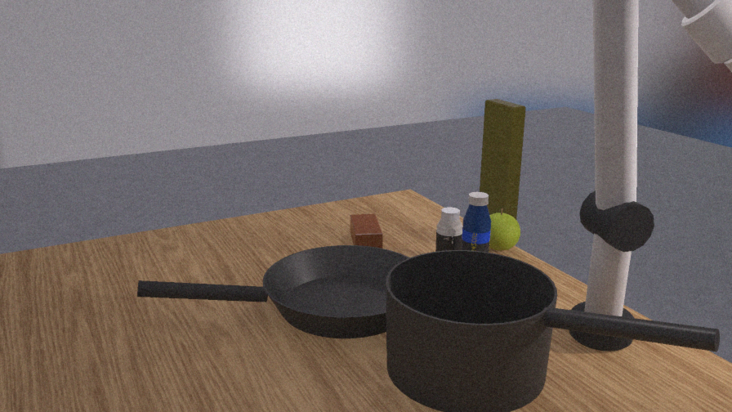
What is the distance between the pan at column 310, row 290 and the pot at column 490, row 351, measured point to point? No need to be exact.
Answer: roughly 38 cm
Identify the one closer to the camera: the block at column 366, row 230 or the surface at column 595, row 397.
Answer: I'd say the surface at column 595, row 397.
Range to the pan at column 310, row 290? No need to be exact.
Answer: Depth: 103 cm.
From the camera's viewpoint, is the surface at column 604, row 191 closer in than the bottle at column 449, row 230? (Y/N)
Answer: Y
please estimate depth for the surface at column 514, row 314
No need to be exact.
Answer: Roughly 88 cm from the viewpoint.
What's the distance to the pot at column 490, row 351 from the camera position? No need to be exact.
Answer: The camera is 72 cm from the pot at column 490, row 351.
